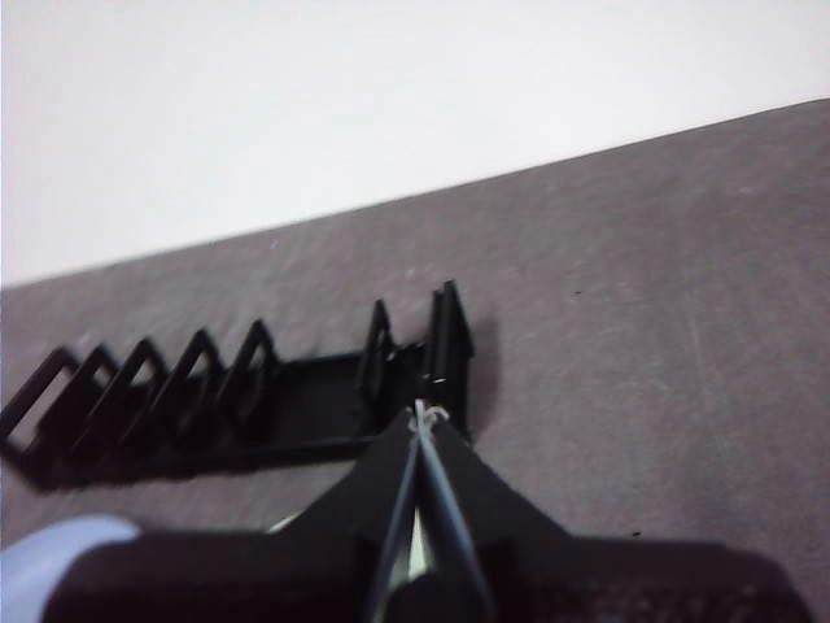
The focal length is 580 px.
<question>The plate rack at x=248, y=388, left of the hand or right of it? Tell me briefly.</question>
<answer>left</answer>
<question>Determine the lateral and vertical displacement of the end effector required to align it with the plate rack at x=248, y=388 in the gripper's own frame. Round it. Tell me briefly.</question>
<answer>Shift 16 centimeters left and 18 centimeters down.</answer>
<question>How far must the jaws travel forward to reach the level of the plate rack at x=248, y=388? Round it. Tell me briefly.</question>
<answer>34 centimeters from the fingertips.</answer>
